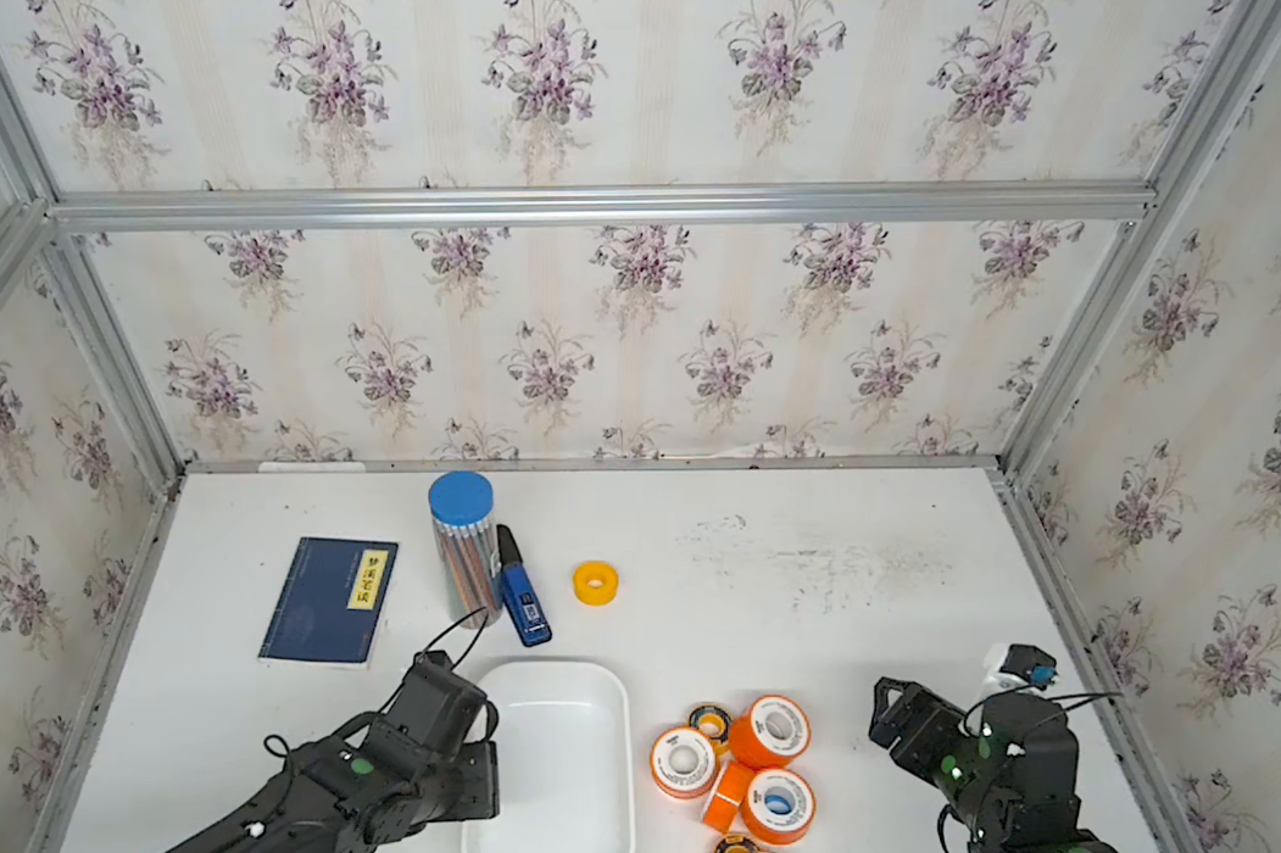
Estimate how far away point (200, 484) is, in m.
1.25
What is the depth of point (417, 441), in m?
1.24
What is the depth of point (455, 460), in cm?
126.3
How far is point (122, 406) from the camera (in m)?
1.15
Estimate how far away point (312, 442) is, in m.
1.24
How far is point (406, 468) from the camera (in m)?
1.26
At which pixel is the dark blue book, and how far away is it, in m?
(335, 590), 1.087 m
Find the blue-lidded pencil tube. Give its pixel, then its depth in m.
(463, 502), 0.936 m
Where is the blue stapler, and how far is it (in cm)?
(527, 613), 103.0 cm
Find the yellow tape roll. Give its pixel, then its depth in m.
(595, 584), 1.100 m
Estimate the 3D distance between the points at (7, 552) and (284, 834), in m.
0.59
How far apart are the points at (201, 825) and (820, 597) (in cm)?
78.4
